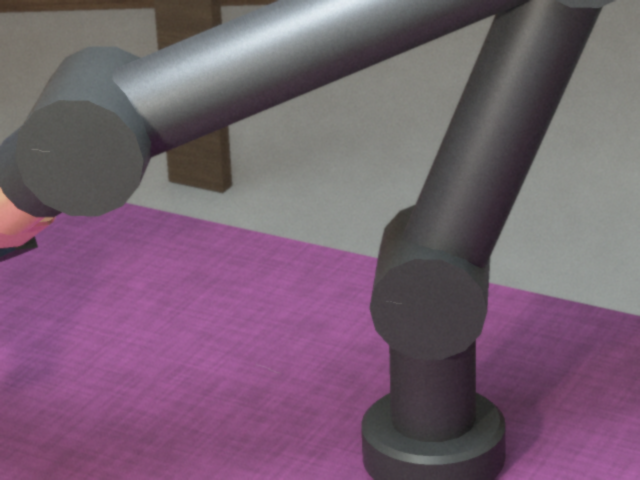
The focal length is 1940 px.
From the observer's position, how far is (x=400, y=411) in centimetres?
131.7

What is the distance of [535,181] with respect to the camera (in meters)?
3.66

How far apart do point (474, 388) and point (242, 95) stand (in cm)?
30.0

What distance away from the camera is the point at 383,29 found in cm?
113.8

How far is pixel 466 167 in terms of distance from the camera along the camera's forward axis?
3.998 ft

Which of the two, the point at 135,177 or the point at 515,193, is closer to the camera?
the point at 135,177

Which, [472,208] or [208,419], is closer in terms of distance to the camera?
[472,208]

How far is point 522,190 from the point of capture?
11.889 feet

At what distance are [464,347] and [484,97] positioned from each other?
0.560 ft

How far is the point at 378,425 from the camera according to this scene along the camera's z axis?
4.380 ft

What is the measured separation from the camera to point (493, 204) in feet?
4.03

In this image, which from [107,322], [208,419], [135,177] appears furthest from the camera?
[107,322]

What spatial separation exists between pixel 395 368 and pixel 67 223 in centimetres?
49.4

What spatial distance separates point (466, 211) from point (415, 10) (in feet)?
0.50

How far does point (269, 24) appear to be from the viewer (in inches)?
44.87

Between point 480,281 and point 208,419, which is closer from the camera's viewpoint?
point 480,281

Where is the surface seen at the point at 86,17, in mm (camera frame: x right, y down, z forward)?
(-545, -519, 4514)

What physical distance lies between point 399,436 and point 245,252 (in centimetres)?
36.4

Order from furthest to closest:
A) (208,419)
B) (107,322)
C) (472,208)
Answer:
(107,322), (208,419), (472,208)

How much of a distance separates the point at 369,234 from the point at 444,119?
52.1 cm

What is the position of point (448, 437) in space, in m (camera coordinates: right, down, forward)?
(0.087, 0.134, 1.314)

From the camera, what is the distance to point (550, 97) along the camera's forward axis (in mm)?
1197

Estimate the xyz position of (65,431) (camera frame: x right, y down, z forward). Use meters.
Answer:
(-0.185, 0.139, 1.407)
